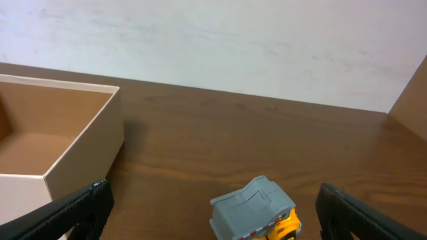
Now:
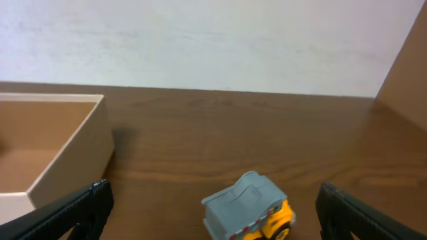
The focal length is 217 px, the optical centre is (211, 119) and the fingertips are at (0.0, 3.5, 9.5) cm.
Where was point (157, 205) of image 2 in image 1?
[164, 201]
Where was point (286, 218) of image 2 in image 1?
[293, 226]
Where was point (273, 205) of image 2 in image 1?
[281, 212]
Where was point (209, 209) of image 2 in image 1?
[217, 210]
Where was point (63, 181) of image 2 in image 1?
[77, 169]
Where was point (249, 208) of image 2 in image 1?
[257, 213]
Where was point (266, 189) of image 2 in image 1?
[275, 195]
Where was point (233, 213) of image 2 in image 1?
[241, 217]
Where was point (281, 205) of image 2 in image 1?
[289, 213]
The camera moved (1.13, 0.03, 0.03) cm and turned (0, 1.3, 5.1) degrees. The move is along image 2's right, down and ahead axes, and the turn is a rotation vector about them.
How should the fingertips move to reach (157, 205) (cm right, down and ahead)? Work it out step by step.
Match in image 1: (164, 201)
Lens distortion: small
Without the rotation = (164, 201) rotated by (0, -1.3, -5.1) degrees = (166, 205)
Disparity in x = 166 − 157 = 9 px, too small to triangulate
Estimated depth ≈ 28.5 cm
Right of the camera = (x − centre x) × depth / focal length = (157 − 211) × 28.5 / 217 = -7.1 cm
Down from the camera = (y − centre y) × depth / focal length = (205 − 119) × 28.5 / 217 = 11.3 cm
From the fingertips = (right, down, depth) − fingertips = (-7.1, 11.3, 28.5) − (0.0, 3.5, 9.5) = (-7.1, 7.8, 19.0) cm
Between the fingers? no
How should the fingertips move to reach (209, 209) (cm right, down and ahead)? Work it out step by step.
Match in image 1: (217, 210)
Lens distortion: small
Without the rotation = (217, 210) rotated by (0, -1.3, -5.1) degrees = (220, 209)
Disparity in x = 220 − 209 = 11 px
Pixels from centre = 220 − 211 = 9 px
Depth = (focal length × move right − pixels from centre × move ahead) / disparity = (217 × 1.13 − 9 × 0.03) / 11 = (245.21 − 0.27) / 11 = 244.94 / 11 = 22.3 cm
Right of the camera ≈ -0.2 cm
Down from the camera ≈ 9.4 cm
From the fingertips = (right, down, depth) − fingertips = (-0.2, 9.4, 22.3) − (0.0, 3.5, 9.5) = (-0.2, 5.9, 12.8) cm
Between the fingers? no
